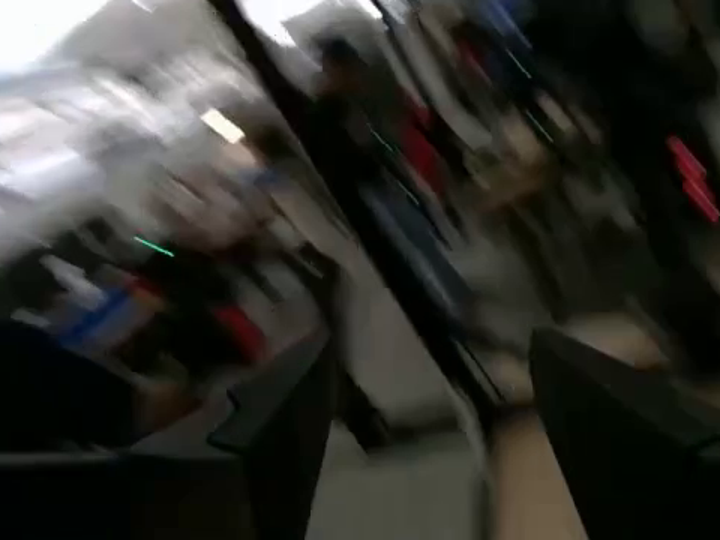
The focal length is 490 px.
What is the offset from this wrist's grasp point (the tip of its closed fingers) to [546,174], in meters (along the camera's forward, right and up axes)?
(1.748, 0.715, 0.391)

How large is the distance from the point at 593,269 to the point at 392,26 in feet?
5.58

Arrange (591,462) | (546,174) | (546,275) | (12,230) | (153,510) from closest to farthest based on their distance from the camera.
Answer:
(153,510)
(591,462)
(546,174)
(546,275)
(12,230)

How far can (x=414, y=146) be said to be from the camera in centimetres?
228.3

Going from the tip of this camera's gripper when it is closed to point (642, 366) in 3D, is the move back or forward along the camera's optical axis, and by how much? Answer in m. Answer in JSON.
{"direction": "forward", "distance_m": 0.626}

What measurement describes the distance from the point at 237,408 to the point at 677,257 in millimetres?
745

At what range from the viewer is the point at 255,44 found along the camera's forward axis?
63.6cm

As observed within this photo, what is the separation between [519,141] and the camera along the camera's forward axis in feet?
6.62

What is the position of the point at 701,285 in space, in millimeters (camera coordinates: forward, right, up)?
(625, 462, -21)

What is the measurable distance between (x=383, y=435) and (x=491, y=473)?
0.26 meters

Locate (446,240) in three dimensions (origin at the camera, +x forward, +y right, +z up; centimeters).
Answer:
(234.9, 42.2, 14.3)

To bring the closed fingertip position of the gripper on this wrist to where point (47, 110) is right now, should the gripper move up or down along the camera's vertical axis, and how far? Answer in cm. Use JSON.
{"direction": "up", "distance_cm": 106.7}

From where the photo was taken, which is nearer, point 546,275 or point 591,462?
point 591,462

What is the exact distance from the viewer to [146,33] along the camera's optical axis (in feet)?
11.15

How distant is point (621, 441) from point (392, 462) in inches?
38.04

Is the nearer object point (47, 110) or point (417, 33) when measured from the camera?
point (417, 33)

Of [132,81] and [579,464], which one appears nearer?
[579,464]

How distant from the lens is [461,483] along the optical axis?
0.79 meters

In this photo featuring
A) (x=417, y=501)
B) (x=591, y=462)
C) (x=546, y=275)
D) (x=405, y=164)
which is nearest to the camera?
(x=591, y=462)

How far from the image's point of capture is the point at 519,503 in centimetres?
68.8

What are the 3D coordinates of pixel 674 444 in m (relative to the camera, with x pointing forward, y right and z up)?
(0.059, 0.040, -0.022)

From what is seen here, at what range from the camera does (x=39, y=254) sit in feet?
10.83

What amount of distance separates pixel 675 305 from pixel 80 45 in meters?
3.82

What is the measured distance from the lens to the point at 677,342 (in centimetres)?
72.7

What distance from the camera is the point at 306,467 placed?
0.271ft

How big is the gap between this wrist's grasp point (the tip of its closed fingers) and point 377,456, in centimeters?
93.3

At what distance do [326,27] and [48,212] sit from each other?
219.3 cm
